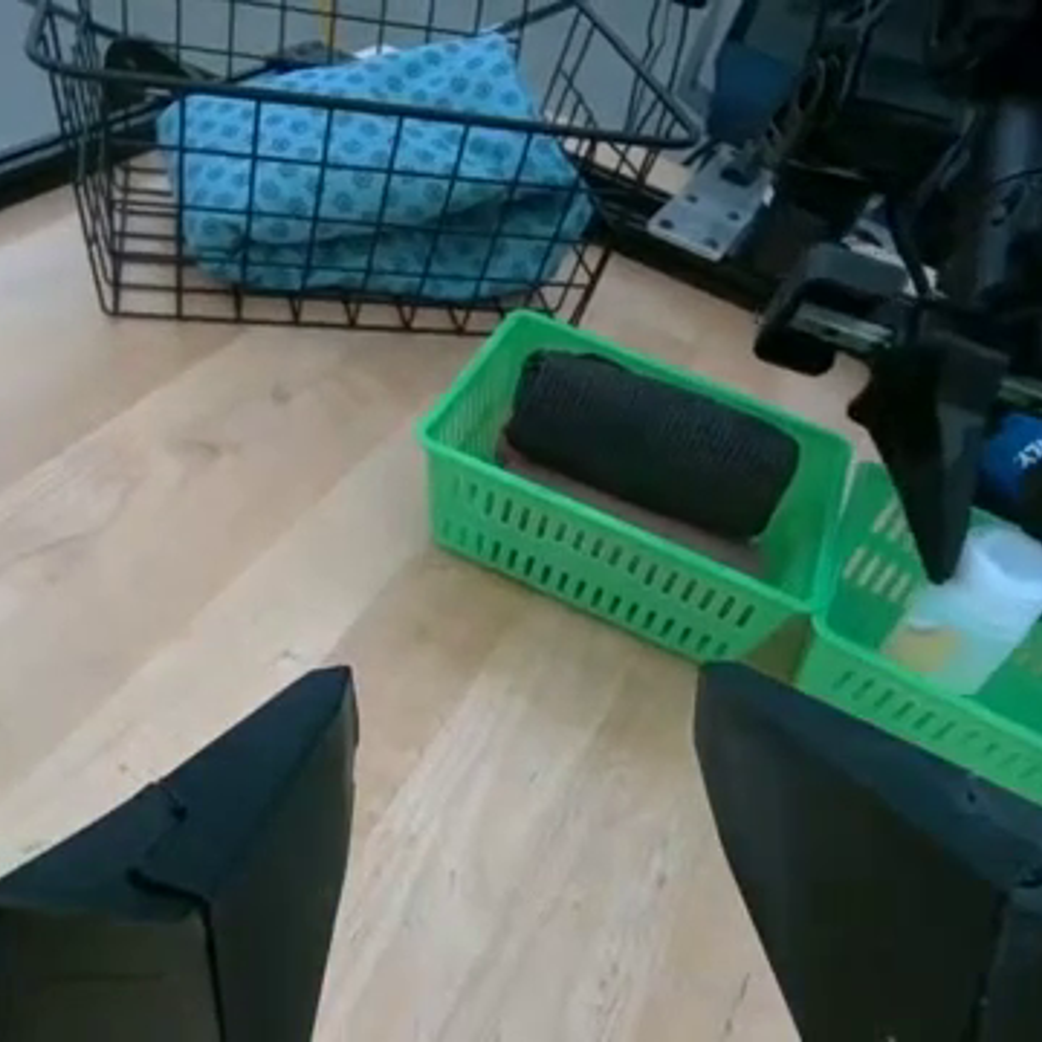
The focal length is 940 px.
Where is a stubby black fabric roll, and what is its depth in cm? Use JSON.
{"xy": [623, 432], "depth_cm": 35.5}
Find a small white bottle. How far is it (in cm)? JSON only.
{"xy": [971, 617], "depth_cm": 30.3}
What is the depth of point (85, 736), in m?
0.30
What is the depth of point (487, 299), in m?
0.52
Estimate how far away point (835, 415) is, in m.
0.53
